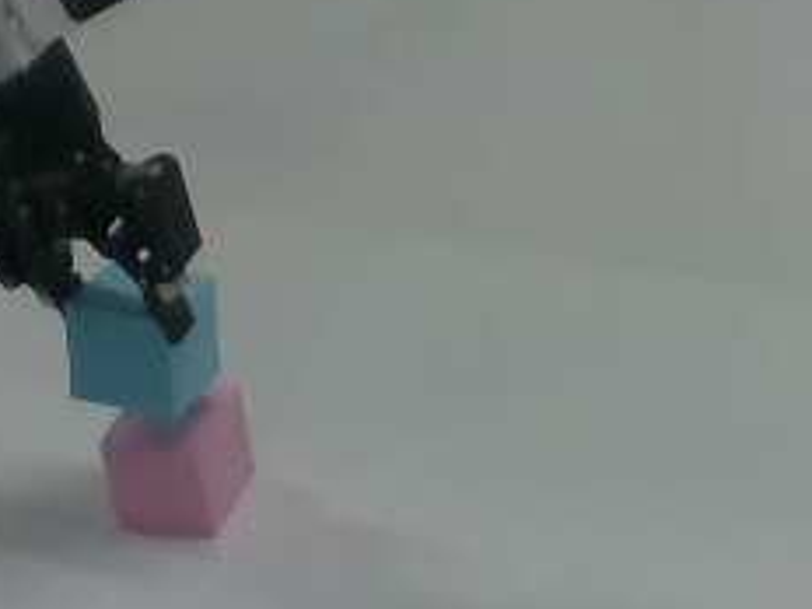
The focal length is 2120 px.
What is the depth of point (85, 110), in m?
1.059
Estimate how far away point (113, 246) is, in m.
1.081
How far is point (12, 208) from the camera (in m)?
1.088
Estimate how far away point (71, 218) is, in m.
1.076
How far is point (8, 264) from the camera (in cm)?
113.2
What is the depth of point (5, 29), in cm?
100.7
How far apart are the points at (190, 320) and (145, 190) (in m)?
0.094
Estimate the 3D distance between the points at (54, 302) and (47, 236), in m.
0.047
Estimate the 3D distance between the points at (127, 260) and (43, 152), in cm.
7.8
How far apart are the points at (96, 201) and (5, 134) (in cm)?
6.2
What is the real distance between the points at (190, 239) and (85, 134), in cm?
7.9
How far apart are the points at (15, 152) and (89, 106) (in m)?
0.047
